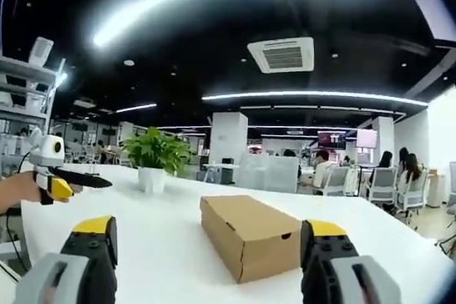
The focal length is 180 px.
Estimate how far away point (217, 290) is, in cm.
20.7
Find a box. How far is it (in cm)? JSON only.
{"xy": [255, 237], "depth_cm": 23.6}
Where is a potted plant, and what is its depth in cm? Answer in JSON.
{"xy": [157, 152], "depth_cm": 80.6}
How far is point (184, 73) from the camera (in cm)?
337.1
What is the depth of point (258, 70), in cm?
297.8
